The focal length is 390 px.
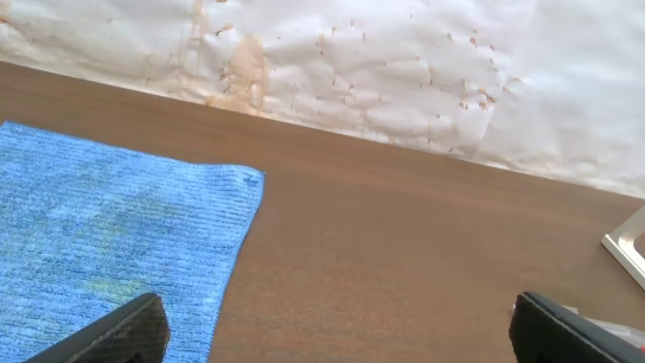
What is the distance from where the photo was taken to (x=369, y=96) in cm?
59.7

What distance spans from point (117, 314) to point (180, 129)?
0.467m

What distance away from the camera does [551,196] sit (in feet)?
1.929

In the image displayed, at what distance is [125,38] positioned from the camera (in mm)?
568

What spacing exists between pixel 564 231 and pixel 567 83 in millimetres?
238

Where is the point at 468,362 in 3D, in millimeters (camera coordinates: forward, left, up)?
(299, -115, -141)

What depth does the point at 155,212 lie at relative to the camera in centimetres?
36.5

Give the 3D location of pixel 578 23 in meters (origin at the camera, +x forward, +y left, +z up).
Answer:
(0.539, -0.369, 0.228)

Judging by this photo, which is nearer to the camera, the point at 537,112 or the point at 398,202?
the point at 398,202

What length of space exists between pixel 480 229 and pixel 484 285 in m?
0.101

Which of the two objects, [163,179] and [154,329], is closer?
[154,329]

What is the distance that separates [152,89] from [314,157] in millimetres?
286

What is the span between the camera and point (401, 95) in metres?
0.594

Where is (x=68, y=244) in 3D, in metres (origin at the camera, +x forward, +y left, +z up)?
(0.312, 0.204, -0.051)

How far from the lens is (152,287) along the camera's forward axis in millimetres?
293

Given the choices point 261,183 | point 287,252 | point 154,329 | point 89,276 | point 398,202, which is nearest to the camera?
point 154,329

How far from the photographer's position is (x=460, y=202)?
1.682ft

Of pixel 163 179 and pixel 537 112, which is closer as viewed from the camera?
pixel 163 179

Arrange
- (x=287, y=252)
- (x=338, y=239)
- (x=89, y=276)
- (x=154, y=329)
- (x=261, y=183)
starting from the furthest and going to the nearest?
(x=261, y=183), (x=338, y=239), (x=287, y=252), (x=89, y=276), (x=154, y=329)

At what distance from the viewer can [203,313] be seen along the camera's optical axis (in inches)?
11.18

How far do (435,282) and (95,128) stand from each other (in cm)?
43.3

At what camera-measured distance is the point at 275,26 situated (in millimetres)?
554

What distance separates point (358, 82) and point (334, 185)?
0.634 feet
